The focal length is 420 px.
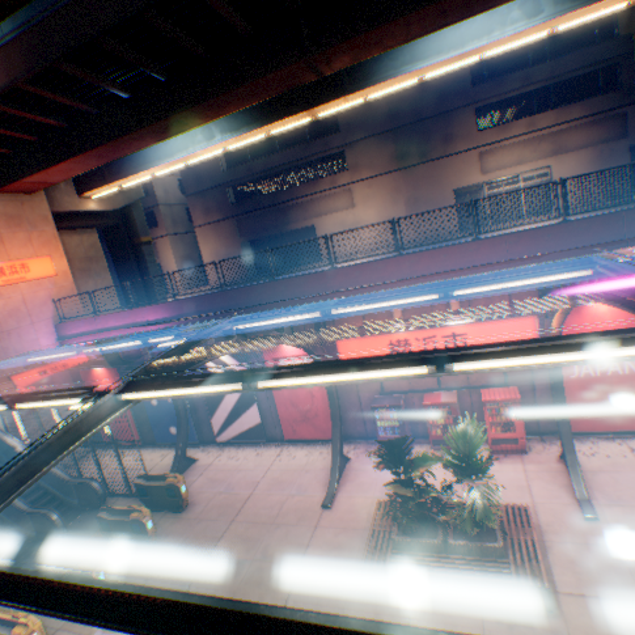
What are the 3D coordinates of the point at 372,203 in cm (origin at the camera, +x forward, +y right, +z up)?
(3493, 426, 924)

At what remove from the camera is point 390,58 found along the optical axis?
17728 millimetres

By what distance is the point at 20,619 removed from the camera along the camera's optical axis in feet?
30.2

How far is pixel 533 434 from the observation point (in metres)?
15.2

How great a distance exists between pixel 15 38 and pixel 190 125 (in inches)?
238

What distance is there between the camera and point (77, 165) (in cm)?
1794

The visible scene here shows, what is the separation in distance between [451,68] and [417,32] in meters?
5.11

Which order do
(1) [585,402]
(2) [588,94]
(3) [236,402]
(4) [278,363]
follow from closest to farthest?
1. (1) [585,402]
2. (4) [278,363]
3. (3) [236,402]
4. (2) [588,94]

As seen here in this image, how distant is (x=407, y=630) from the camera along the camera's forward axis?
6.67 ft

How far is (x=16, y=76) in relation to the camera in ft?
41.9

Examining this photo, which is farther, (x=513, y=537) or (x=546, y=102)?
(x=546, y=102)

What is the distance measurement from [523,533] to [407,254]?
8.86 m

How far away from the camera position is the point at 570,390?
14384 mm

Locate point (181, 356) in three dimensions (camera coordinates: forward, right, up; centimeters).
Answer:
(764, -259, -74)

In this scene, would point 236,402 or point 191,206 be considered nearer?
point 236,402

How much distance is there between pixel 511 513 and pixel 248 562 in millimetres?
7313

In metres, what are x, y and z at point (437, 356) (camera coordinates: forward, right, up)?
(4.80, 1.31, -0.44)

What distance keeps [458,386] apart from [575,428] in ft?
12.5

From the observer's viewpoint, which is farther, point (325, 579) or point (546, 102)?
point (546, 102)

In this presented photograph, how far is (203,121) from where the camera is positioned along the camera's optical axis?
654 inches

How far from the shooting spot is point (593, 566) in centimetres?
984

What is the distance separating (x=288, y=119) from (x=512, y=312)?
13.0 meters

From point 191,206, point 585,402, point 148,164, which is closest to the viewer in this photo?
point 585,402
